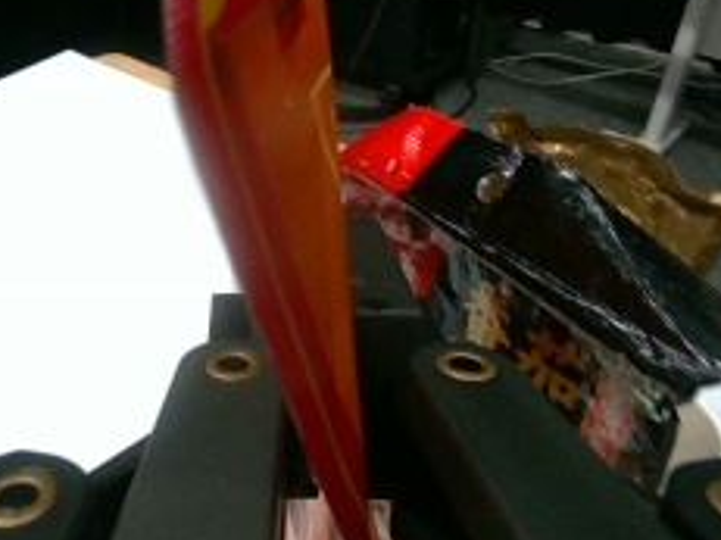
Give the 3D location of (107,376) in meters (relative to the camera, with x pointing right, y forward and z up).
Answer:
(-0.154, 0.399, -0.065)

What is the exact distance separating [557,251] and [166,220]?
38.7cm

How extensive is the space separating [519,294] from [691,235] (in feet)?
0.25

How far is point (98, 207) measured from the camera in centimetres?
52.2

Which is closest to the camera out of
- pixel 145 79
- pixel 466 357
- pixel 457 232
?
pixel 466 357

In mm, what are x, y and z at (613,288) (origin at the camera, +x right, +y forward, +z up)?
(57, 169, -4)

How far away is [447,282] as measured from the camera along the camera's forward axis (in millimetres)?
241

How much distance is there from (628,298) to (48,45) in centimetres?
153.5

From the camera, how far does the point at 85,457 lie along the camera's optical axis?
1.172 ft

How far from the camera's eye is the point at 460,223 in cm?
20.5

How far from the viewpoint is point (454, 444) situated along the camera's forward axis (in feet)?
0.22

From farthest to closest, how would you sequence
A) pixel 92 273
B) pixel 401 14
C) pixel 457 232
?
1. pixel 401 14
2. pixel 92 273
3. pixel 457 232

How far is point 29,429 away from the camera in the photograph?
0.37 meters

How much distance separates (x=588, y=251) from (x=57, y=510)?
148mm

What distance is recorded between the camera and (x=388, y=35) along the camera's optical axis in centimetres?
170.8

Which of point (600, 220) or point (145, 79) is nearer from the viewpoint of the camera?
point (600, 220)

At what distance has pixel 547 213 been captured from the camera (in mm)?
186

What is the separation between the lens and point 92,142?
1.942ft

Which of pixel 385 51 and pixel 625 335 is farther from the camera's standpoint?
pixel 385 51

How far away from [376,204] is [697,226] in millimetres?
105

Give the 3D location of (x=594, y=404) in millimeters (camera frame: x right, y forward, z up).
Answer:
(61, 196, -35)

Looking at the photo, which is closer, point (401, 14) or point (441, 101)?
point (401, 14)

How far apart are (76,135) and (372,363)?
0.60 m
